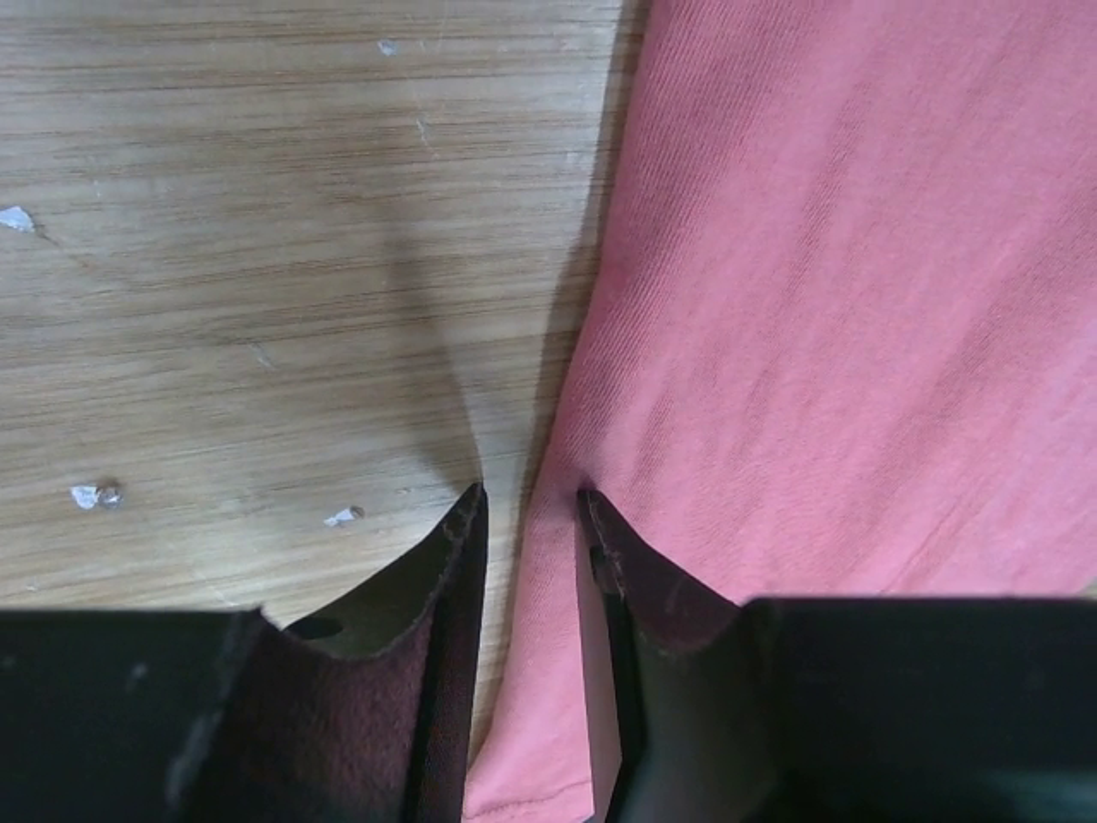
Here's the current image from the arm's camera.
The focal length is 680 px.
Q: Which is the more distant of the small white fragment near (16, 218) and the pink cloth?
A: The pink cloth.
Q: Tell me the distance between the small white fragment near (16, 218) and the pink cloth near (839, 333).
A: 0.149 m.
